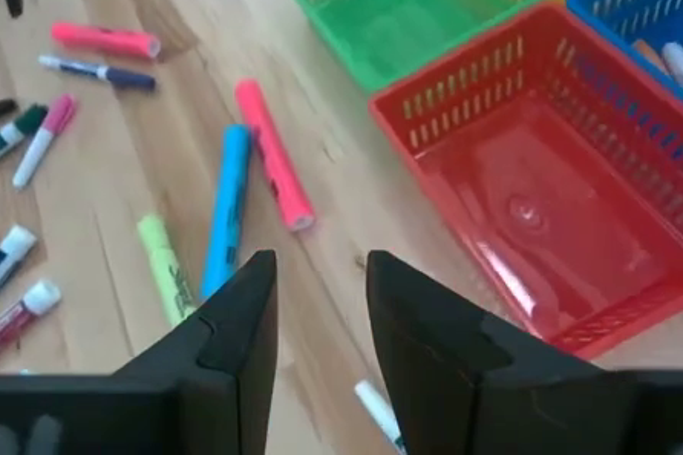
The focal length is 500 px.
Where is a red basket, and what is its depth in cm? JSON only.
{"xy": [594, 195], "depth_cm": 26.2}
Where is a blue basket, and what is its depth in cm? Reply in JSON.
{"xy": [645, 2], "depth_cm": 27.6}
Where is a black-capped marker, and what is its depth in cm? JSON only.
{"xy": [2, 108], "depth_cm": 43.6}
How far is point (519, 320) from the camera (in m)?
0.204
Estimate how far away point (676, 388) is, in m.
0.035
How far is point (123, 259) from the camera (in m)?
0.335
